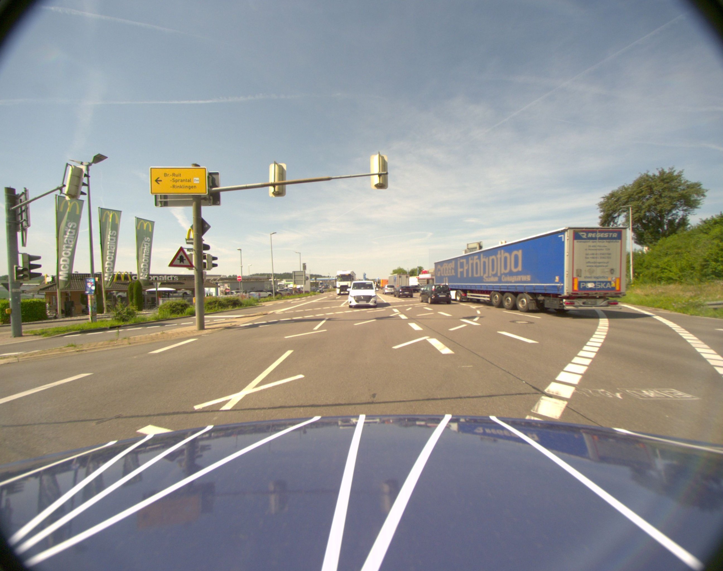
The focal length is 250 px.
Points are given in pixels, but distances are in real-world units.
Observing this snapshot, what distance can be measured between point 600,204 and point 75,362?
196 ft

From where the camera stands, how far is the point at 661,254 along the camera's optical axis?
2442cm

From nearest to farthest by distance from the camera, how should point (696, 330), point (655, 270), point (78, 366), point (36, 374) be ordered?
point (36, 374) < point (78, 366) < point (696, 330) < point (655, 270)

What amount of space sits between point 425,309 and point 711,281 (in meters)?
21.7

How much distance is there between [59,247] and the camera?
61.0 ft

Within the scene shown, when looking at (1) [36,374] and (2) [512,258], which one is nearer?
(1) [36,374]

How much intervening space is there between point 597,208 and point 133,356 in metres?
58.1

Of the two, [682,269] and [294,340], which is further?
[682,269]

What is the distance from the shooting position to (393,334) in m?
8.55

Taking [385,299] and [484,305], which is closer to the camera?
[484,305]

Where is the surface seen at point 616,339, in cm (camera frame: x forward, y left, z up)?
(758, -756, -152)

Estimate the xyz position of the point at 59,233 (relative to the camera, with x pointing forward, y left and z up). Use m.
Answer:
(18.64, 22.29, 4.00)

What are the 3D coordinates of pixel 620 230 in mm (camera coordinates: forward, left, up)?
(10047, -10200, 2304)

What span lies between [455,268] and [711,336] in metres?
15.4

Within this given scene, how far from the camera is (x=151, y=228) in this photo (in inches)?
1006

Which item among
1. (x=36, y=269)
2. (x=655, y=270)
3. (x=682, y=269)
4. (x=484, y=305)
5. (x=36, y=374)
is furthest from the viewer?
(x=655, y=270)

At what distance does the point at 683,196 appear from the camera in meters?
32.0

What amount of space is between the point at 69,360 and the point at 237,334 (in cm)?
417

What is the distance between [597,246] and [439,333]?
7469 millimetres

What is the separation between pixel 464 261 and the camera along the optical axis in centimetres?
2080

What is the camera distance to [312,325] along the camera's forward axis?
35.4ft

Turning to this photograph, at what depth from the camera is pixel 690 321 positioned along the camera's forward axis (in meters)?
11.1

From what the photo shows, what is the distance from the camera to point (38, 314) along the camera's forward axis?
17933mm
